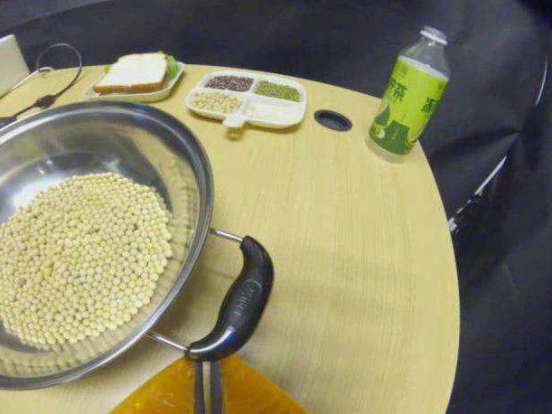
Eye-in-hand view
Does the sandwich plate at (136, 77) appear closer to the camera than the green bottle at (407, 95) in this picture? No.
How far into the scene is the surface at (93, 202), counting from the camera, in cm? 23.6
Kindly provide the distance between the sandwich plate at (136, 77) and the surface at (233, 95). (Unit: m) 0.156
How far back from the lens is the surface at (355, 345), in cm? 20.1
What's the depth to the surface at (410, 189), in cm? 34.0
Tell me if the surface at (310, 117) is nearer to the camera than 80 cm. Yes.
